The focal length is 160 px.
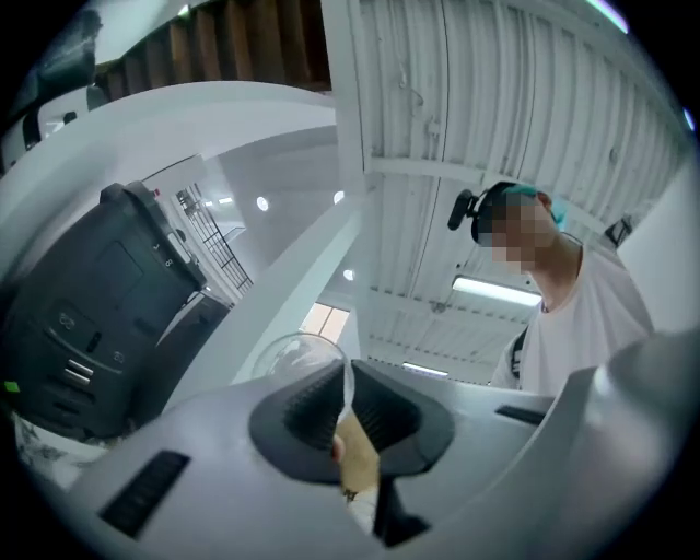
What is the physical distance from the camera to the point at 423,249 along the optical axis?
1.807 meters

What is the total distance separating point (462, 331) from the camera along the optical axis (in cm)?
253.0

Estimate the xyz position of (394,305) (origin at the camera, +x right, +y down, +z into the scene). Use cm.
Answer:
(74.4, 42.8, 258.0)

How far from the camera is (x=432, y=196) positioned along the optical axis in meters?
1.366

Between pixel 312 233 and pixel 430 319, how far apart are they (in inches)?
98.29

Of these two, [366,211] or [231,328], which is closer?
[231,328]

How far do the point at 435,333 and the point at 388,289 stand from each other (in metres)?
1.384

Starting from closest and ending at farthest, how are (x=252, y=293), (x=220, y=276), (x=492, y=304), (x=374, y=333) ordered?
(x=252, y=293) → (x=492, y=304) → (x=374, y=333) → (x=220, y=276)

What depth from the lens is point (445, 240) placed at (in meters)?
1.610

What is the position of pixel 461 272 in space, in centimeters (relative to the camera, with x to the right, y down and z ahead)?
(138.7, -7.7, 179.8)

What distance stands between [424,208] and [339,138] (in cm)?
101.5

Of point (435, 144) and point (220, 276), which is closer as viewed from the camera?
point (435, 144)

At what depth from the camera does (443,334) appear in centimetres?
276.3

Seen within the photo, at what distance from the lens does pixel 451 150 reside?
1.020 m

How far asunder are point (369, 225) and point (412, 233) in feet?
1.624

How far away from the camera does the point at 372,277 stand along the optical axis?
2447 mm

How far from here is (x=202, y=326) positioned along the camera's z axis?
712 mm
